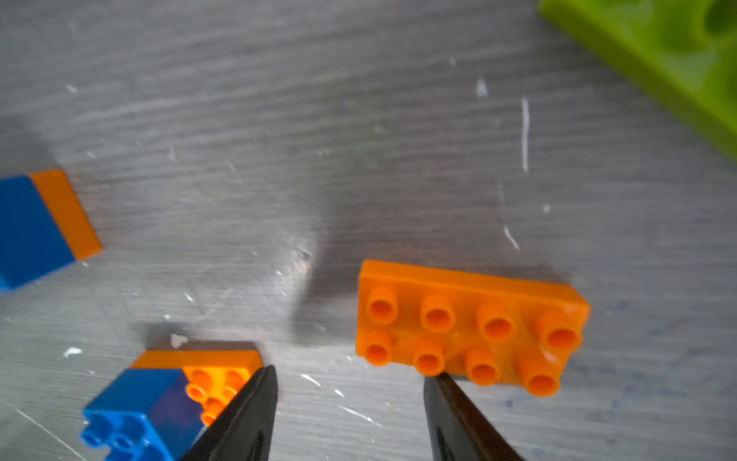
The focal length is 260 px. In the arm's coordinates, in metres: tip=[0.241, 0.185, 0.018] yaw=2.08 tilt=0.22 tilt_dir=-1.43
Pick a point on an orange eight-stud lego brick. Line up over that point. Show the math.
Orange eight-stud lego brick: pixel (487, 329)
Going straight down, the gripper lands at: (365, 360)
Gap right in the picture ≈ 0.036 m
Gap up in the picture ≈ 0.033 m
Picture right, in the arm's axes = (cos(yaw), sin(yaw)) = (cos(2.08), sin(2.08)) = (-0.487, 0.873)
Picture up, in the arm's axes = (-sin(yaw), cos(yaw)) = (-0.873, -0.487)
Move = gap right × picture right + gap up × picture up = 0.036 × (-0.487, 0.873) + 0.033 × (-0.873, -0.487) = (-0.046, 0.015) m
Goal = tip + move = (0.241, 0.185) + (-0.046, 0.015) = (0.195, 0.200) m
Distance to move = √((-0.046)² + 0.015²) = 0.048 m
Already lined up (within 0.02 m)? 0.048 ≥ 0.02, so no
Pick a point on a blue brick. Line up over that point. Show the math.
Blue brick: pixel (142, 415)
Going straight down, the gripper lands at: (365, 360)
Gap right in the picture ≈ -0.081 m
Gap up in the picture ≈ -0.016 m
Picture right, in the arm's axes = (cos(yaw), sin(yaw)) = (cos(2.08), sin(2.08)) = (-0.487, 0.873)
Picture up, in the arm's axes = (-sin(yaw), cos(yaw)) = (-0.873, -0.487)
Move = gap right × picture right + gap up × picture up = -0.081 × (-0.487, 0.873) + (-0.016) × (-0.873, -0.487) = (0.053, -0.063) m
Goal = tip + move = (0.241, 0.185) + (0.053, -0.063) = (0.294, 0.122) m
Distance to move = √(0.053² + (-0.063)²) = 0.082 m
Already lined up (within 0.02 m)? 0.082 ≥ 0.02, so no
